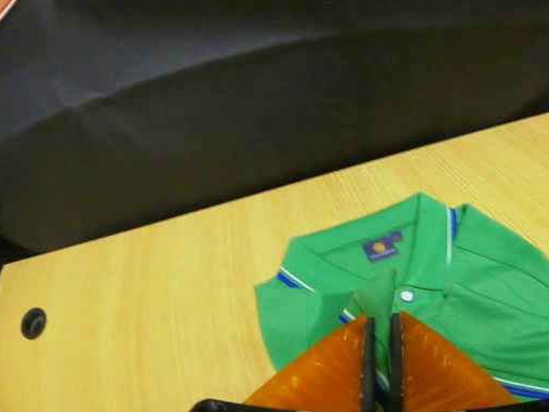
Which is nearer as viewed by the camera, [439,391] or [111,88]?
[439,391]

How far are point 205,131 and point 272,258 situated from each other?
0.175 metres

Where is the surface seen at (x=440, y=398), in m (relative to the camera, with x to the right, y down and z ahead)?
(0.041, 0.065, 0.077)

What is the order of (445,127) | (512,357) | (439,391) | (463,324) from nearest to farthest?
(439,391) < (512,357) < (463,324) < (445,127)

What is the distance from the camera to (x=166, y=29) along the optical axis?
1.004 ft

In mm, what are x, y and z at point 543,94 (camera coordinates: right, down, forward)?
(387, -190, 372)

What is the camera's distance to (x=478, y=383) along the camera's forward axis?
79 millimetres

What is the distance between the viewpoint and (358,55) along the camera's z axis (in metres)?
0.334

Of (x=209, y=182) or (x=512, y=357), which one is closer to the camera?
(x=512, y=357)

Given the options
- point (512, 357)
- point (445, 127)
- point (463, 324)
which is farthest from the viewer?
point (445, 127)

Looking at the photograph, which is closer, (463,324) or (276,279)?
(463,324)

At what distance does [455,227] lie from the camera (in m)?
0.284

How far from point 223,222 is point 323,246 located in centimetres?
13.4

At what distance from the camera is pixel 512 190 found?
30.4 centimetres

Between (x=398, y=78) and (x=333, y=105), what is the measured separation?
0.085 meters

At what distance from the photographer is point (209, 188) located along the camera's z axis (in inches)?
16.86

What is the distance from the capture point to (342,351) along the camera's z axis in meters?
0.115

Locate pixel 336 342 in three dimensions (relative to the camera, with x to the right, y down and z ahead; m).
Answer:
(0.020, 0.060, 0.123)

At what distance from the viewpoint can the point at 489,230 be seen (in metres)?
0.261

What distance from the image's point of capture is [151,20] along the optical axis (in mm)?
298

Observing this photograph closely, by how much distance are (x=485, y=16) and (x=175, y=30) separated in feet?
1.168

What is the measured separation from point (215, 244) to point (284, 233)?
0.078 meters

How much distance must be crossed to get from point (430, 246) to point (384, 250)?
43 mm
